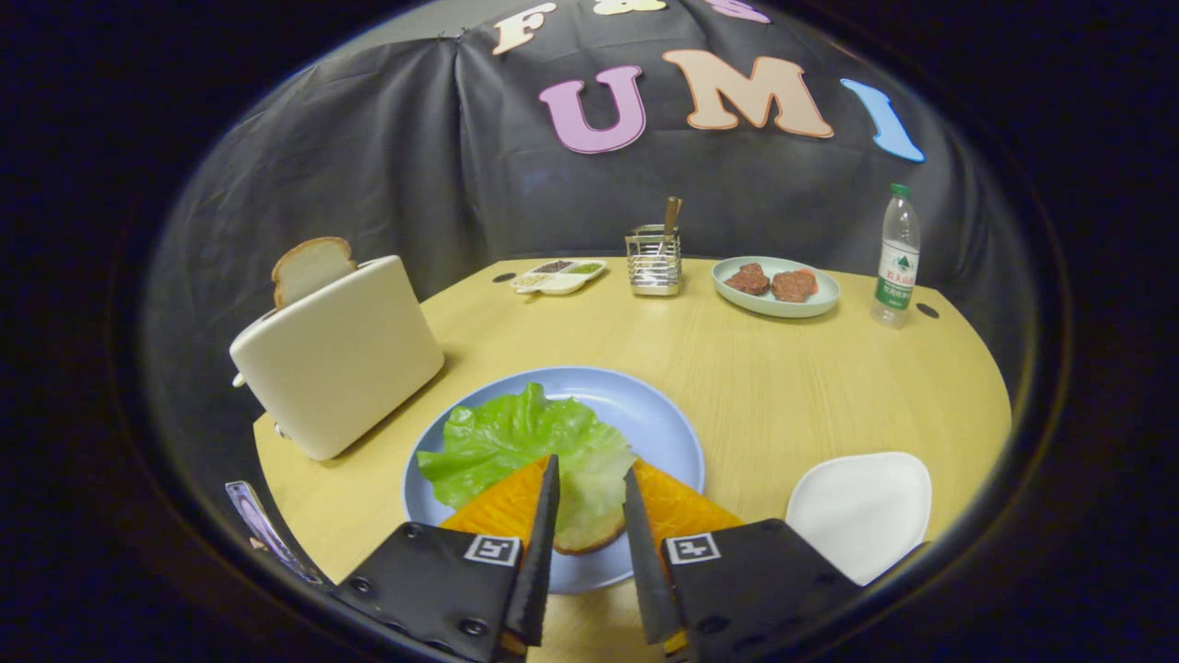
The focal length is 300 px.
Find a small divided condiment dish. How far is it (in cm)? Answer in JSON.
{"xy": [559, 274], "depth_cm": 54.1}
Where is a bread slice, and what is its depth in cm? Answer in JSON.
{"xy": [580, 539], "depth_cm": 12.3}
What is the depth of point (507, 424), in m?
0.189
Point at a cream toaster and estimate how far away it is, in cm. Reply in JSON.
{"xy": [341, 354], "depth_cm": 20.9}
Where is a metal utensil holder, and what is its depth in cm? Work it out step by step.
Location: (653, 261)
Endpoints: (627, 260), (681, 260)
Apparent span = 681 − 627 = 54 px
True span ≈ 8.0 cm
Depth = focal length × true span ÷ apparent span = 300 × 8.0 ÷ 54 = 44.4 cm
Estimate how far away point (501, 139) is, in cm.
68.9
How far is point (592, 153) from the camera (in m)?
0.642
